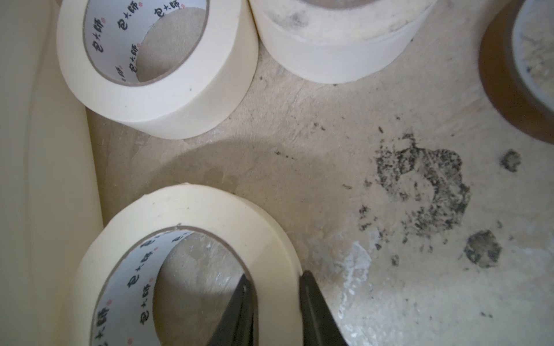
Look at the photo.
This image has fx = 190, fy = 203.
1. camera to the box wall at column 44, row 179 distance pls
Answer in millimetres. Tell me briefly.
Depth: 102 mm.
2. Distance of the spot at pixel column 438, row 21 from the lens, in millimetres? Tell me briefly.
Maybe 122 mm.
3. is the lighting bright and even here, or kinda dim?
kinda dim, darker toward the edges
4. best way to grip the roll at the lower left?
pinch its ring wall, one finger inside the hole
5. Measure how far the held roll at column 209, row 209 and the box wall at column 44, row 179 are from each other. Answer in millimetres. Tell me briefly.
~91 mm
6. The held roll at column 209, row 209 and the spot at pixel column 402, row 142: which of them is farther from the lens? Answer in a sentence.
The more distant is the spot at pixel column 402, row 142.
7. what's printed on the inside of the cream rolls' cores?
dark Chinese-style characters
